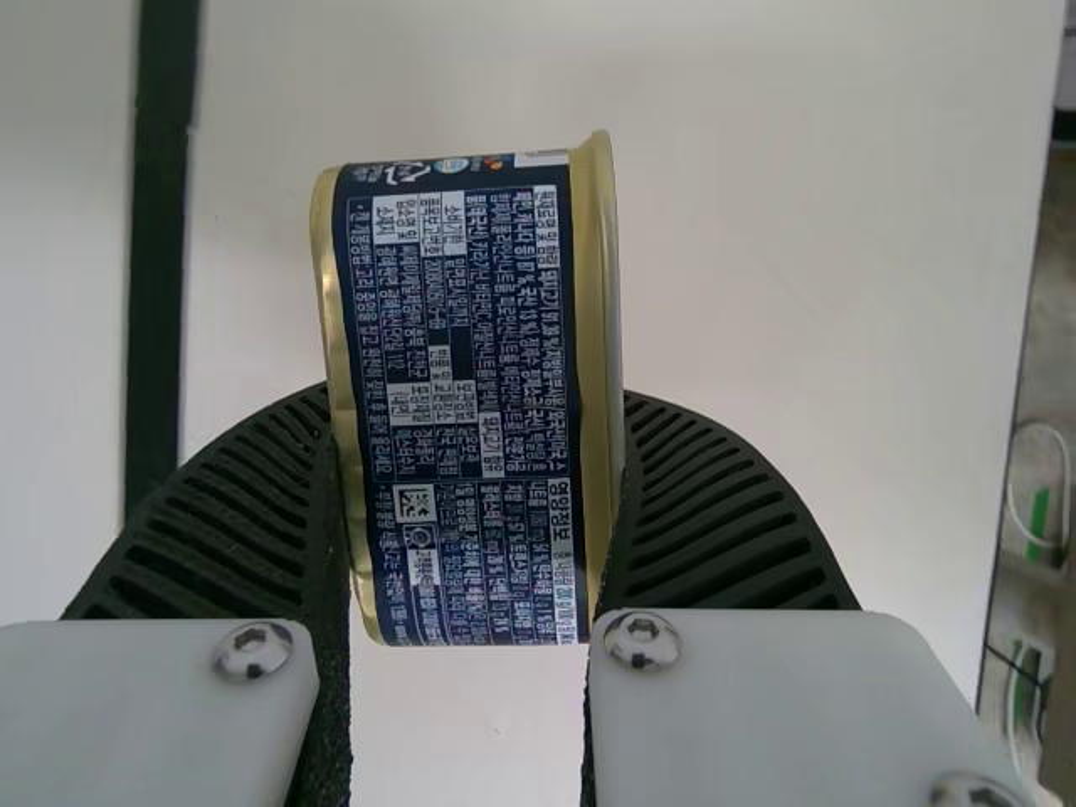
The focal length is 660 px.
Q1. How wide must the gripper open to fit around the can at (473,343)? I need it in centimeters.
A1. Looks like 4.4cm.

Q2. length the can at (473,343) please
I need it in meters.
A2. Somewhere around 0.076m.

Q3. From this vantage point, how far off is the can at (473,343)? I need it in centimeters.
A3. That's 9.8cm.

